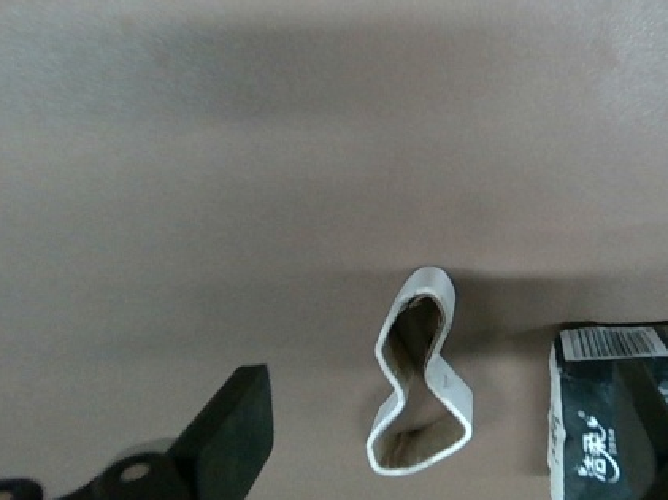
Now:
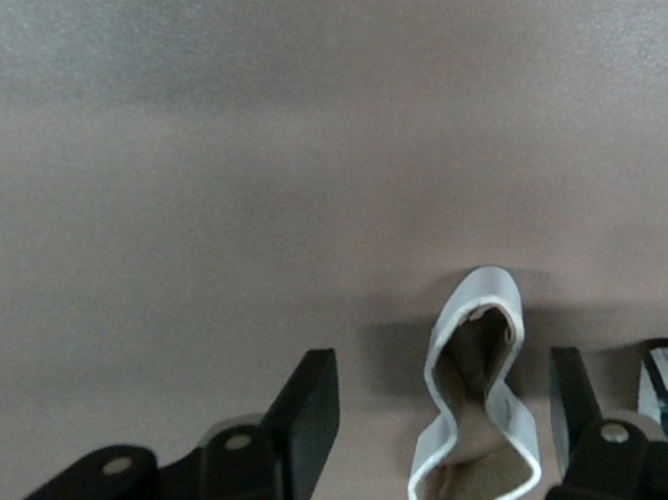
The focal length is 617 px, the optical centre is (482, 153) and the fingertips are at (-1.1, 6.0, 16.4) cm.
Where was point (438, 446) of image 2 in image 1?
[389, 412]
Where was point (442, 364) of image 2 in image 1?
[390, 343]
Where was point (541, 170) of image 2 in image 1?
[469, 186]
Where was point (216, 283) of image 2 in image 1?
[224, 267]
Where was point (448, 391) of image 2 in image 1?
[396, 364]
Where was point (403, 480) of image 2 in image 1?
[365, 437]
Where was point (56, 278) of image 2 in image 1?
[100, 263]
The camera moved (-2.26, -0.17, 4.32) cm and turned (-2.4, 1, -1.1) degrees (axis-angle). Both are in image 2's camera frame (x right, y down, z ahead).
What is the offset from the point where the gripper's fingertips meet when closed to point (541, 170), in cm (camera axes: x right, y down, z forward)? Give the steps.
In image 1: (469, 186)
Lens distortion: small
With the camera's turn undone = (469, 186) rotated by (2.4, -1, 1.1) degrees = (458, 160)
Shift in x = 458 - 541 = -83 px
Pixels from centre = 458 - 482 = -24 px
Depth = (focal length * move right - pixels from centre * move ahead) / shift = (617 * (-2.26) - (-24) * 4.32) / (-83) = (-1394.42 - (-103.68)) / (-83) = -1290.74 / (-83) = 15.6 cm
Right of the camera = (x - centre x) * depth / focal length = (541 - 482) * 15.6 / 617 = 1.5 cm
Down from the camera = (y - centre y) * depth / focal length = (170 - 153) * 15.6 / 617 = 0.4 cm
Offset = (right, down, depth) - fingertips = (1.5, 0.4, 15.6) - (-1.1, 6.0, 16.4) = (2.6, -5.6, -0.8) cm
Between the fingers? no
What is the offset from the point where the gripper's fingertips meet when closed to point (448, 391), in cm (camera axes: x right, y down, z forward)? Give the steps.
In image 1: (396, 364)
Lens distortion: small
With the camera's turn undone = (396, 364) rotated by (2.4, -1, 1.1) degrees = (382, 334)
Shift in x = 382 - 448 = -66 px
Pixels from centre = 382 - 482 = -100 px
Depth = (focal length * move right - pixels from centre * move ahead) / shift = (617 * (-2.26) - (-100) * 4.32) / (-66) = (-1394.42 - (-432)) / (-66) = -962.42 / (-66) = 14.6 cm
Right of the camera = (x - centre x) * depth / focal length = (448 - 482) * 14.6 / 617 = -0.8 cm
Down from the camera = (y - centre y) * depth / focal length = (391 - 153) * 14.6 / 617 = 5.6 cm
Offset = (right, down, depth) - fingertips = (-0.8, 5.6, 14.6) - (-1.1, 6.0, 16.4) = (0.3, -0.4, -1.8) cm
Between the fingers? yes
